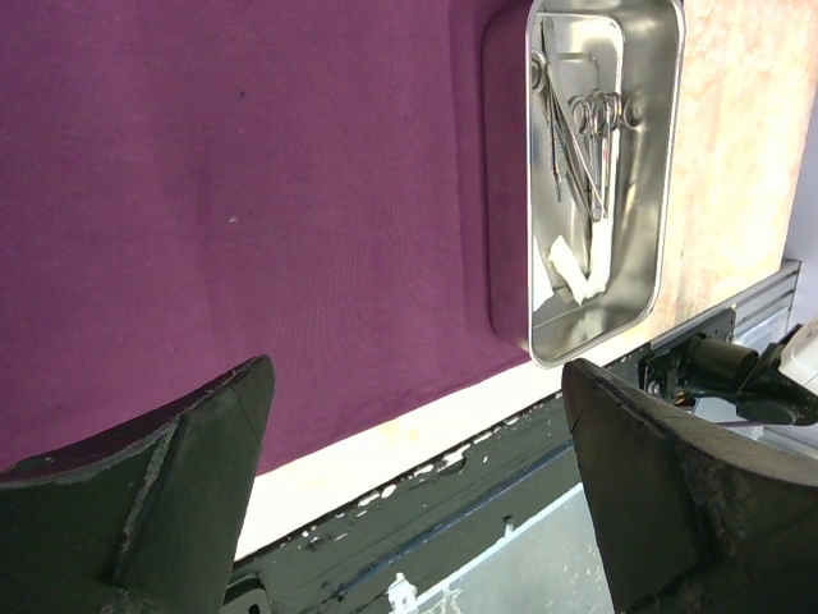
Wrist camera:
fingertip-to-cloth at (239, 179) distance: 15 centimetres.
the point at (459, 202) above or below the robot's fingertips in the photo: Above.
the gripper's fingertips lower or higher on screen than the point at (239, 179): Lower.
